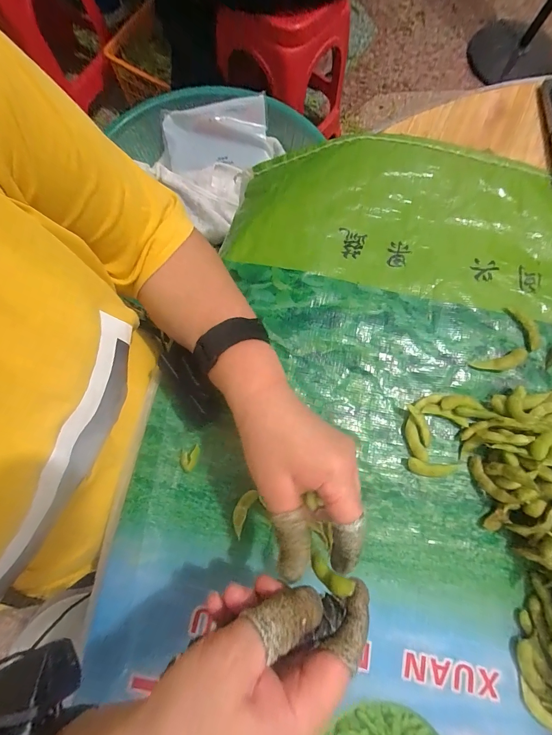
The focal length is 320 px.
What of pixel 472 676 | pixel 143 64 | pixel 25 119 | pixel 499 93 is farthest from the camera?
pixel 143 64

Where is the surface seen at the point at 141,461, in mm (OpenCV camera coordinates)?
(-122, 86, 292)

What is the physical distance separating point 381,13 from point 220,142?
1.675 meters

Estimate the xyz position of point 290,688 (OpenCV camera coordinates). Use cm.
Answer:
(0.7, 16.0, 16.0)

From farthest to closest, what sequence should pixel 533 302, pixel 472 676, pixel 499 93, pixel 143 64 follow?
pixel 143 64 → pixel 499 93 → pixel 533 302 → pixel 472 676

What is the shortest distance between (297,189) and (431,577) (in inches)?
15.78

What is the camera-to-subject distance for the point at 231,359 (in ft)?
0.784

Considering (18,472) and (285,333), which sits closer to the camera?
(18,472)

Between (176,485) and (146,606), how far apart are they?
9.7 cm

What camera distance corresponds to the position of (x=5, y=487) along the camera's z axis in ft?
0.595

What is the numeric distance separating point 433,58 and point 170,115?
1490 mm

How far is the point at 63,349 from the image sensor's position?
0.189m

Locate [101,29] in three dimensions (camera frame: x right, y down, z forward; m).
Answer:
(-0.568, -1.097, 1.044)

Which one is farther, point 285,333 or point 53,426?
point 285,333

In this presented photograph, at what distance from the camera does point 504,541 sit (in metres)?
0.290

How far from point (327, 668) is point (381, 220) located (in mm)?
375

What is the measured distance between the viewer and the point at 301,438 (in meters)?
0.213

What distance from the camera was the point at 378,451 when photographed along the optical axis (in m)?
0.302

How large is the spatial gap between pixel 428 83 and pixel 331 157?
168.6 centimetres

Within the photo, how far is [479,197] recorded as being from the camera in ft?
1.174

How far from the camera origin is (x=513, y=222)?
0.357m

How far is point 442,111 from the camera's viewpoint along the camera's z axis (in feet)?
1.241

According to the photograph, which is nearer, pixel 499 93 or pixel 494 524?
pixel 494 524
